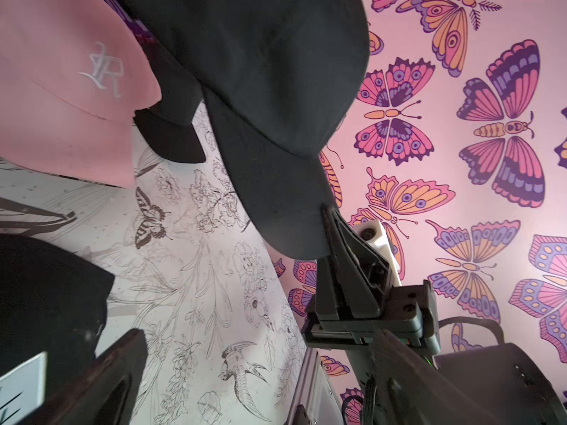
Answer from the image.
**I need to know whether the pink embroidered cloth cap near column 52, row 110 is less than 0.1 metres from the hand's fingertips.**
no

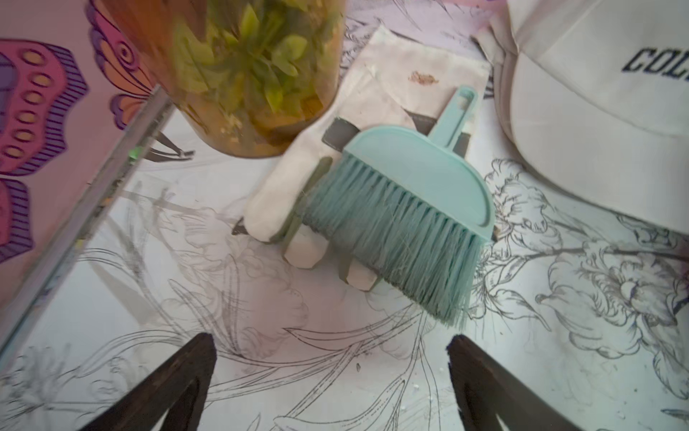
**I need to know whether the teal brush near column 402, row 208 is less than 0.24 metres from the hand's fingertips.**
yes

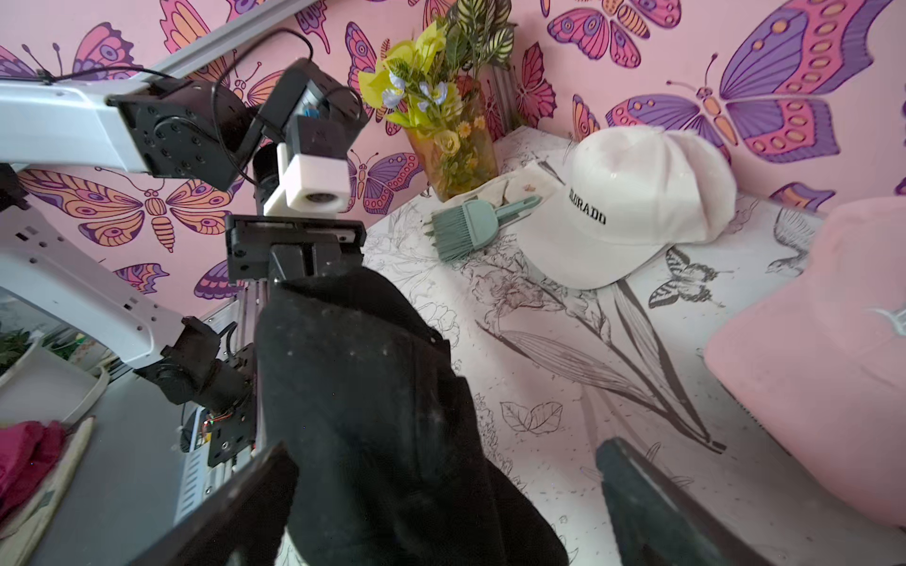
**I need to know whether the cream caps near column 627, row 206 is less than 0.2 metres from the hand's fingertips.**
no

